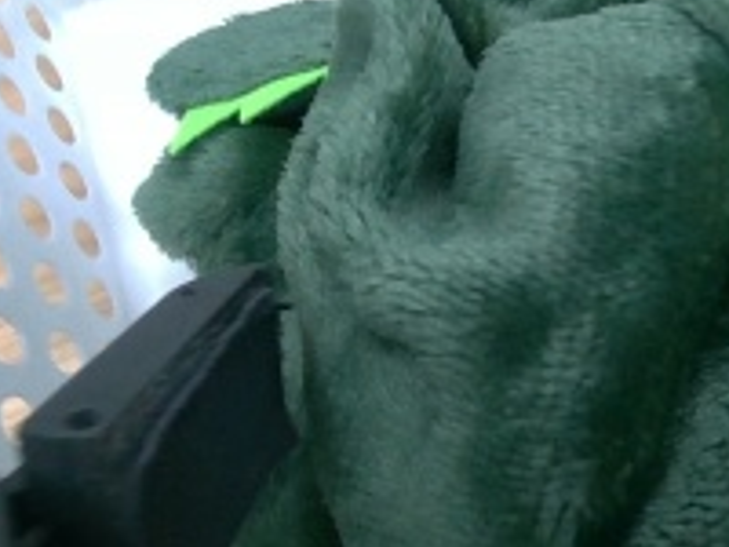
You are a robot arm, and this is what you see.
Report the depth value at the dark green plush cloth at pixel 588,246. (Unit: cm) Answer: Estimated at 6.8 centimetres.
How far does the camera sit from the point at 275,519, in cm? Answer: 9.2 centimetres or so.
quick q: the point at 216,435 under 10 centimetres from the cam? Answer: yes
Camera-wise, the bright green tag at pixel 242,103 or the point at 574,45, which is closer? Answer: The point at 574,45 is in front.
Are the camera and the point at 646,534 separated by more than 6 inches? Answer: no
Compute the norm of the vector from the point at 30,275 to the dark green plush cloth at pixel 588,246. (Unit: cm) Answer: About 11.9 centimetres, straight-line.
